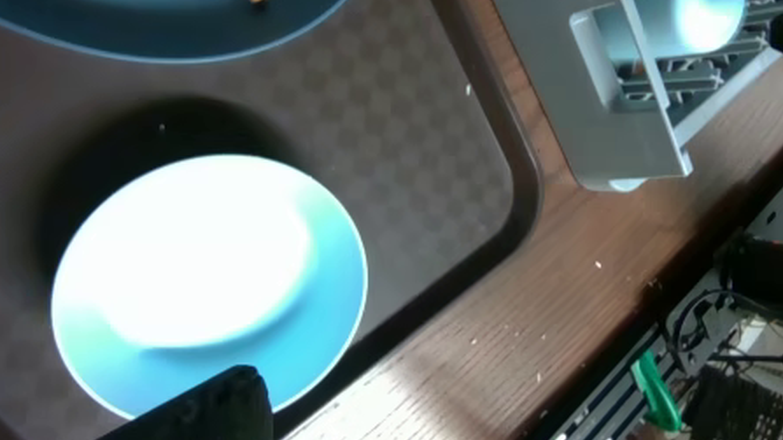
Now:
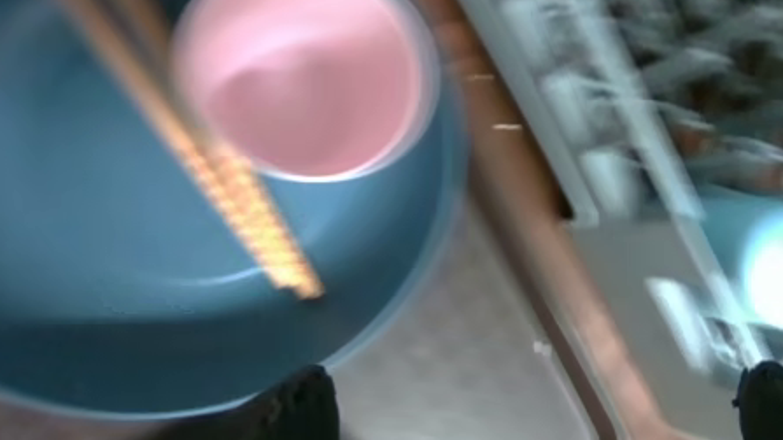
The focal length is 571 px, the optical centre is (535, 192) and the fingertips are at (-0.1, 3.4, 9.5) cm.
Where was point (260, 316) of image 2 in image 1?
[209, 13]
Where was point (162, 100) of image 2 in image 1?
out of view
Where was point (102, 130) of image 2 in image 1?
out of view
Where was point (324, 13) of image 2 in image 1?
out of view
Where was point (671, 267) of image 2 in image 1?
out of view
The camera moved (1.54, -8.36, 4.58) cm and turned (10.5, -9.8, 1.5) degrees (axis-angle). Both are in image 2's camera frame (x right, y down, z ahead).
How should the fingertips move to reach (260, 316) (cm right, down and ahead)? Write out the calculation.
Match in image 1: (209, 13)
Lens distortion: small
With the camera's turn undone = (209, 13) rotated by (-10.5, 9.8, -1.5) degrees = (334, 138)
Shift in y = 138 - 316 = -178 px
Pixels from centre = 138 - 192 = -54 px
Depth = (focal length * move down - pixels from centre * move ahead) / shift = (571 * (-8.36) - (-54) * 4.58) / (-178) = (-4773.56 - (-247.32)) / (-178) = -4526.24 / (-178) = 25.4 cm
Right of the camera = (x - centre x) * depth / focal length = (260 - 535) * 25.4 / 571 = -12.2 cm
Down from the camera = (y - centre y) * depth / focal length = (316 - 192) * 25.4 / 571 = 5.5 cm
From the fingertips = (right, down, depth) - fingertips = (-12.2, 5.5, 25.4) - (-0.1, 3.4, 9.5) = (-12.1, 2.1, 15.9) cm
Between the fingers? no
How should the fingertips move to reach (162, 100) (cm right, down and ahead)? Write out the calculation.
Match in image 1: out of view, so can't triangulate
Depth ~ 21.9 cm
Right of the camera ~ -14.5 cm
Down from the camera ~ -3.5 cm
From the fingertips = (right, down, depth) - fingertips = (-14.5, -3.5, 21.9) - (-0.1, 3.4, 9.5) = (-14.4, -6.9, 12.4) cm
Between the fingers? no
